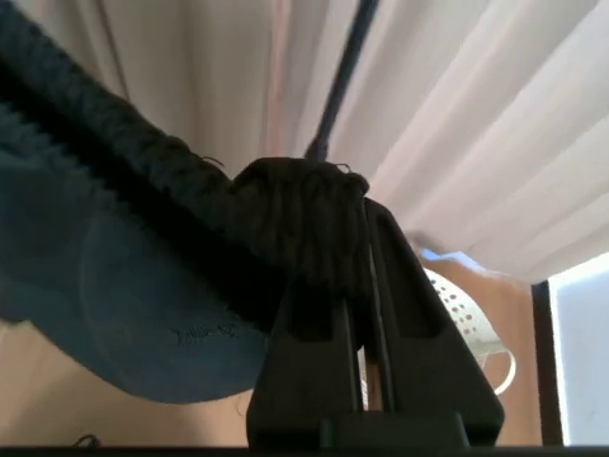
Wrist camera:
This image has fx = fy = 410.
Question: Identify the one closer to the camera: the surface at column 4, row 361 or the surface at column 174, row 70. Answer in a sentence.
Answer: In the comparison between the surface at column 4, row 361 and the surface at column 174, row 70, the closer to the camera is the surface at column 174, row 70.

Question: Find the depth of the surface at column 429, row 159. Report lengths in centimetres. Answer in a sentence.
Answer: The z-distance from the camera to the surface at column 429, row 159 is 106.8 centimetres.

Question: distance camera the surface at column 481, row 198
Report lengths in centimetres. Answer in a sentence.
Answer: The distance from the camera to the surface at column 481, row 198 is 120.0 centimetres.

